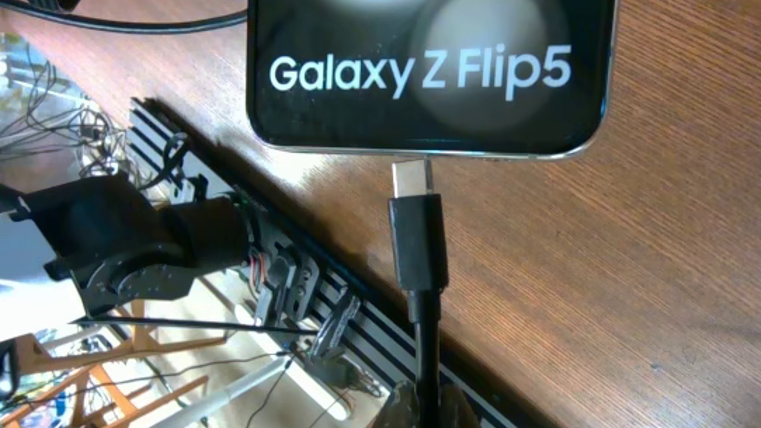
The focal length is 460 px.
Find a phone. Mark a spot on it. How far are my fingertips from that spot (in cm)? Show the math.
Where the fingertips would meet: pixel (432, 406), depth ~ 9.5 cm
Phone: pixel (427, 70), depth ~ 8.1 cm
Ahead = object depth - fingertip depth = 8.1 - 9.5 = -1.4 cm
Right of the fingertips ~ -0.1 cm
Down from the fingertips ~ -6.5 cm
Straight-line distance = sqrt(ahead**2 + right**2 + down**2) = sqrt((-1.4)**2 + (-0.1)**2 + (-6.5)**2) = 6.6 cm
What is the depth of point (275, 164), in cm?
40.9
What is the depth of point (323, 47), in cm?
8.7
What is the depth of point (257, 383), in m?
1.764
